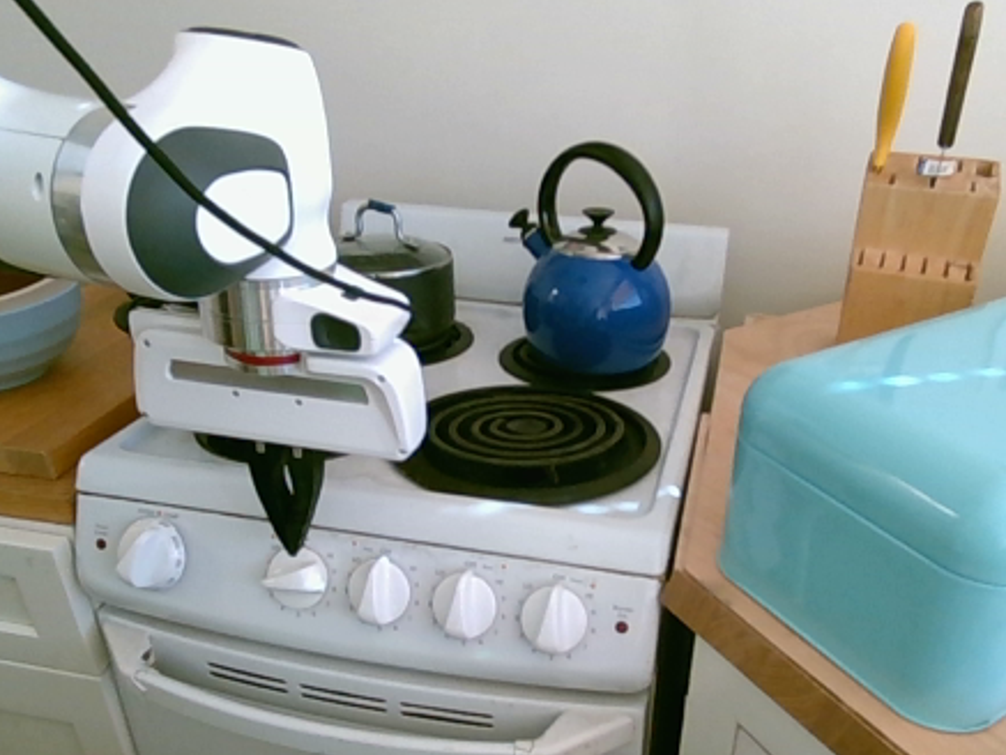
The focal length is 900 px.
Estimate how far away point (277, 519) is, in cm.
65.9
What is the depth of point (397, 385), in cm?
57.2
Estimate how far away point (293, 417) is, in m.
0.606
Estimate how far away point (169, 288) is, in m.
0.456
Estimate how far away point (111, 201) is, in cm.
42.7
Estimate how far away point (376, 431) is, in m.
0.598
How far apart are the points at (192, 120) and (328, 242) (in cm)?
12.8
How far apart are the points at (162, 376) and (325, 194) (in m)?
0.175
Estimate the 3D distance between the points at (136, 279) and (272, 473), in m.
0.210
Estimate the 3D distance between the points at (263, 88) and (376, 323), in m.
0.141
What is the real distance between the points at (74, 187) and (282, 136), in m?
0.116
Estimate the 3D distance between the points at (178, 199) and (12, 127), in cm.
10.1
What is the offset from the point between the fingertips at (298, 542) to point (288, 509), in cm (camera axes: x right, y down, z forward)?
0.1, -2.5, -2.7
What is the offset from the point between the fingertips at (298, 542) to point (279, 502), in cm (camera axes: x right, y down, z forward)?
-0.6, -3.0, -2.8
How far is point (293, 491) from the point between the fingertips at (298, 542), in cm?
5.3
